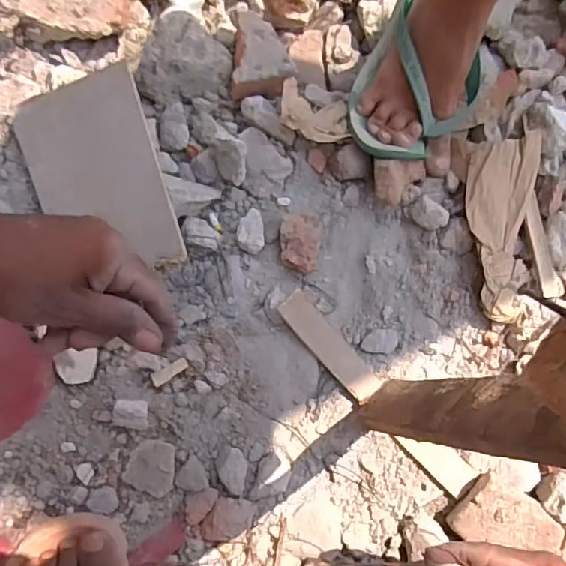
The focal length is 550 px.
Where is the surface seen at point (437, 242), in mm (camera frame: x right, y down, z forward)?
(176, -44, 615)

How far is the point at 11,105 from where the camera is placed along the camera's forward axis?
60.3cm

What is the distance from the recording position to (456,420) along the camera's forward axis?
14.47 inches

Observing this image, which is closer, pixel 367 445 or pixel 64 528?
pixel 64 528

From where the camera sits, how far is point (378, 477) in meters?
0.560

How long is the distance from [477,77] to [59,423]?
57.9 centimetres

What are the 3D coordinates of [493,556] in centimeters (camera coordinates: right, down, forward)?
(16.0, 20.8, 38.8)

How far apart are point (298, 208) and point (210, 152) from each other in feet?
0.364

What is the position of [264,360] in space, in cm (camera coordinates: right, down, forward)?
(-1.8, 8.3, 56.8)

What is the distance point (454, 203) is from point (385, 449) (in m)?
0.286

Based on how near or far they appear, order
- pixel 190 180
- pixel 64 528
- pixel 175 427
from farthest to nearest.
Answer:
pixel 190 180
pixel 175 427
pixel 64 528

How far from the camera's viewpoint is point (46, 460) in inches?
21.31

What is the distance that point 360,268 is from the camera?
24.29 inches

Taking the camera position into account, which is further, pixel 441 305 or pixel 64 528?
pixel 441 305

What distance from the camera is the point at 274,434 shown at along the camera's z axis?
55.6 cm

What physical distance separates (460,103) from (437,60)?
6.2 centimetres

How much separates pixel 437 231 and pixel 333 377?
20.4cm

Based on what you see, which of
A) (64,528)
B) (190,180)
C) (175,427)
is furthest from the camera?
(190,180)

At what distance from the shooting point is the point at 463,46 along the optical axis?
56.7 cm

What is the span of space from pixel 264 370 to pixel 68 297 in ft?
0.903

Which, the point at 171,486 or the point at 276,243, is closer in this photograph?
the point at 171,486

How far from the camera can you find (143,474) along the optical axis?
0.540 m

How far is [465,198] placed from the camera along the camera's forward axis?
0.608m
